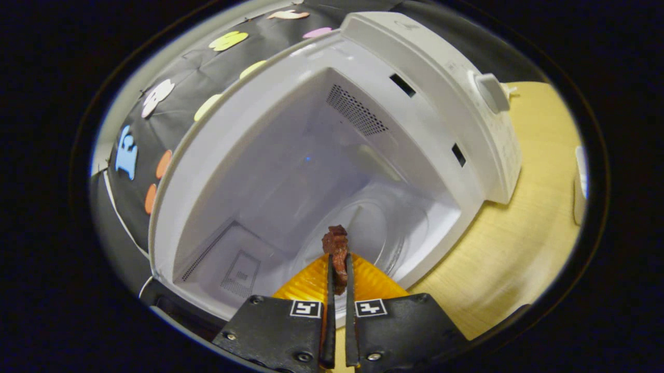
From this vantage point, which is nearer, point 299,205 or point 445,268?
point 445,268

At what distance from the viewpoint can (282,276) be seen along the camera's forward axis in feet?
0.866

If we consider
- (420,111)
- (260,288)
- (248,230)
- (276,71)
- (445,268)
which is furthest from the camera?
(248,230)

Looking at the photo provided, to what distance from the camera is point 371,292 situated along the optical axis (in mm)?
79

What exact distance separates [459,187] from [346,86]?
131 mm

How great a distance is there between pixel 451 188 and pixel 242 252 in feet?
1.141

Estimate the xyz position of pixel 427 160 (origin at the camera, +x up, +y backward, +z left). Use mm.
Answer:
(26, -107, -70)

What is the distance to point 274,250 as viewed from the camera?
1.092ft

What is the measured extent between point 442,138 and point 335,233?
0.442 ft

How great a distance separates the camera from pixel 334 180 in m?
0.345

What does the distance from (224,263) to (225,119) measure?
0.257m

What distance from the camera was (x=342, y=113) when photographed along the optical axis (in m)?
0.137

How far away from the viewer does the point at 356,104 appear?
0.353ft

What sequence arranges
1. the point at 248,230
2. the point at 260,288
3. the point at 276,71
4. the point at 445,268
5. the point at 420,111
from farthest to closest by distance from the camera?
the point at 248,230
the point at 260,288
the point at 445,268
the point at 420,111
the point at 276,71

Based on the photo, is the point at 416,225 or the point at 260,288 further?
the point at 260,288

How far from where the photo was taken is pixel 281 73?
2.83 inches

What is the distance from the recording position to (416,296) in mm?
61

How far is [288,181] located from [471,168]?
306mm

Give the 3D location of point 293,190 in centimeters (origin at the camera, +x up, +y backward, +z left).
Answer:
(0.0, -33.5, 8.3)

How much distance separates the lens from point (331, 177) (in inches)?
13.46

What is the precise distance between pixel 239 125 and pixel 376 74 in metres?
0.094

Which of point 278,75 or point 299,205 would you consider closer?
point 278,75

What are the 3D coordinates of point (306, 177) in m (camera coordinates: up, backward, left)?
(0.031, -0.333, 0.055)
